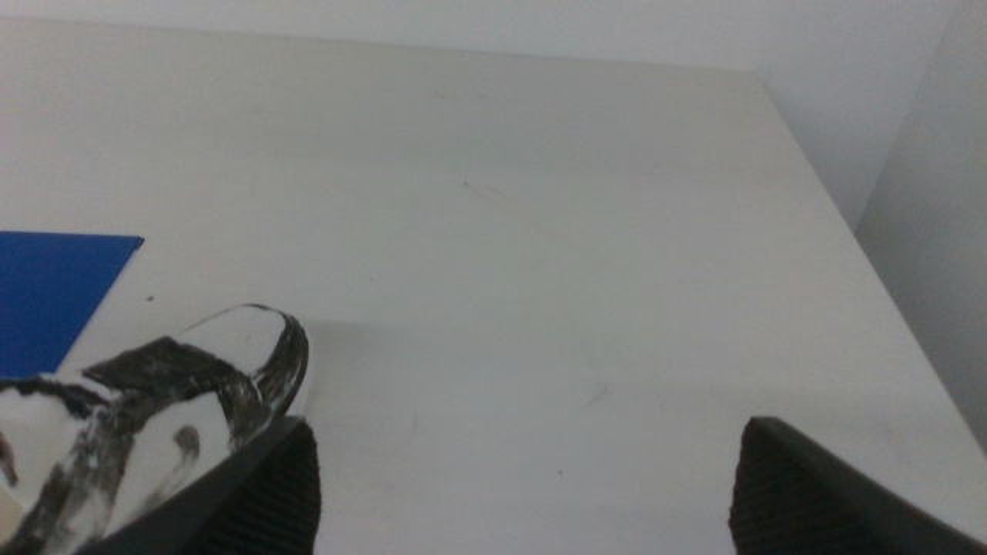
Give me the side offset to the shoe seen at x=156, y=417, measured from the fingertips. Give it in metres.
Close to 0.111 metres to the left.
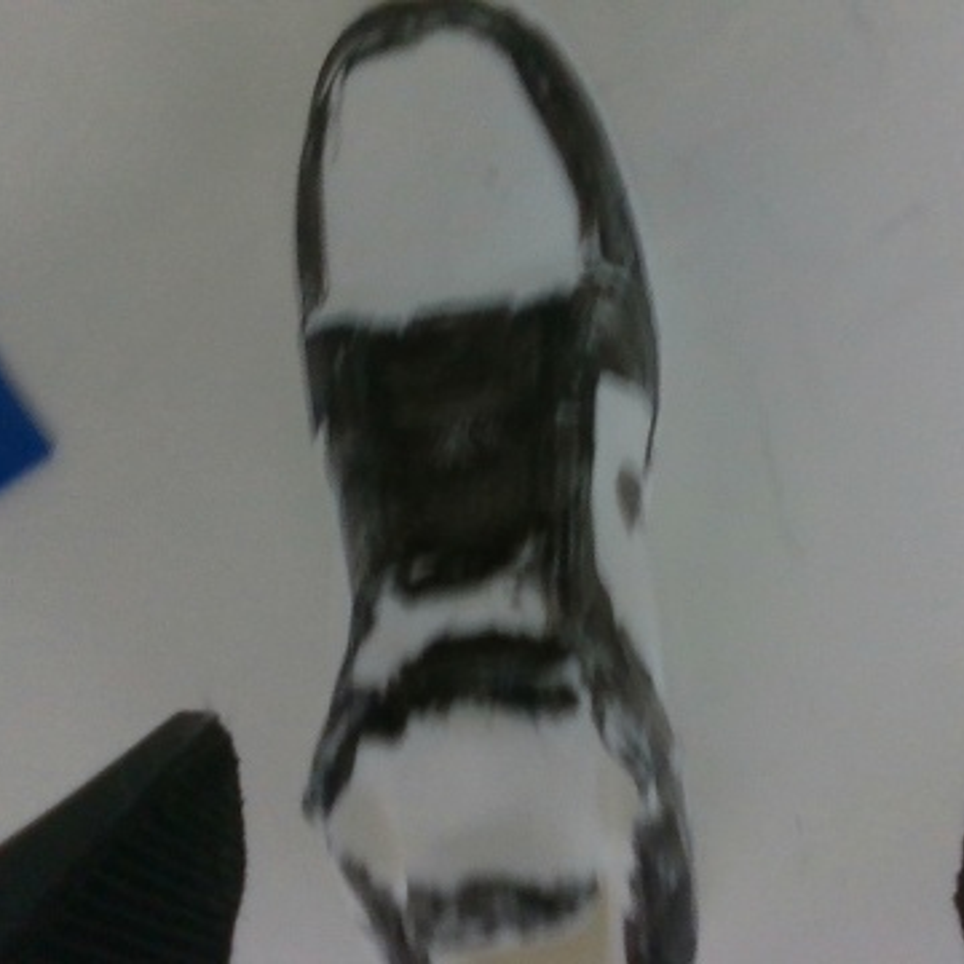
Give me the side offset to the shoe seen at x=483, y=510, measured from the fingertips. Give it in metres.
Close to 0.012 metres to the left.
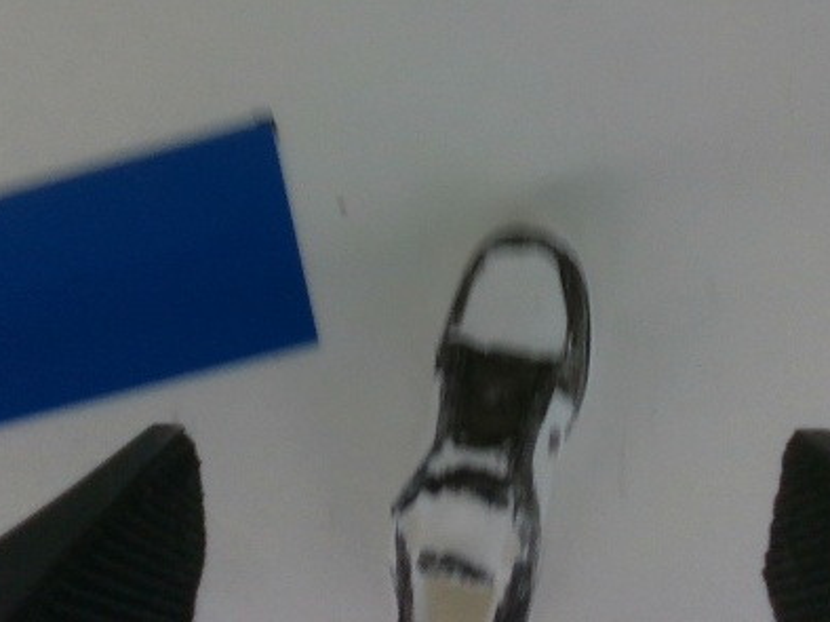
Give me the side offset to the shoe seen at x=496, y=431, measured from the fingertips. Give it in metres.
Close to 0.014 metres to the right.
